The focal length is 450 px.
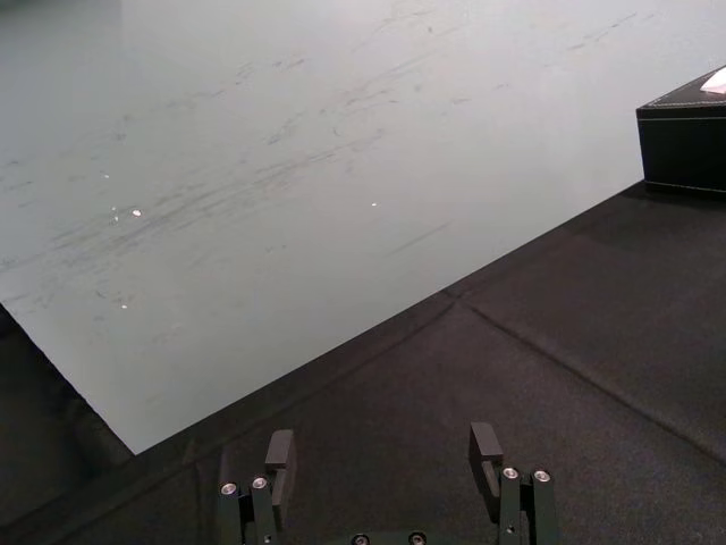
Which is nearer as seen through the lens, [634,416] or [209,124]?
[634,416]

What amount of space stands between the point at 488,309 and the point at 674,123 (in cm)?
27.9

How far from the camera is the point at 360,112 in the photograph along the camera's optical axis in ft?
2.099

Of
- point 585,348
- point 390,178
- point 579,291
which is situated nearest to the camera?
point 585,348

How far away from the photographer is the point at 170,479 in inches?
18.43

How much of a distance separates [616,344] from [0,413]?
701 millimetres

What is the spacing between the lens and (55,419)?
0.597 meters

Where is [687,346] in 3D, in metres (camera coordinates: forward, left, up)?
(0.322, -0.232, -0.054)

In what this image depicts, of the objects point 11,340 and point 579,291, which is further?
point 11,340

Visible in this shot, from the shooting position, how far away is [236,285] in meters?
0.659

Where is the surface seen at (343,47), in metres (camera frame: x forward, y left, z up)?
(0.610, 0.032, 0.308)

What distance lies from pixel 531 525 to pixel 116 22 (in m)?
0.669

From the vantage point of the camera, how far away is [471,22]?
64.7cm

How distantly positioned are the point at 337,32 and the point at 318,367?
0.443 metres

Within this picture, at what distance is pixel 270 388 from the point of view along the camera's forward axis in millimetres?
542

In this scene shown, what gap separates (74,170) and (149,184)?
9.1 centimetres

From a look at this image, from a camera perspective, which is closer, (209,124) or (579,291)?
(579,291)

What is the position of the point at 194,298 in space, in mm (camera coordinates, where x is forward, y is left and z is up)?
(647, 248, -36)

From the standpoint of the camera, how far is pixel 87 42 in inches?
21.54

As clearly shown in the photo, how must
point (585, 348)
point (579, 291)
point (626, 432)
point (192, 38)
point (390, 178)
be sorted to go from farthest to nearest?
1. point (390, 178)
2. point (192, 38)
3. point (579, 291)
4. point (585, 348)
5. point (626, 432)

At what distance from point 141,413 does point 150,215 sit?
30.1cm

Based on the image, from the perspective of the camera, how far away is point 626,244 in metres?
0.484

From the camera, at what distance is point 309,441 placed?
430 mm
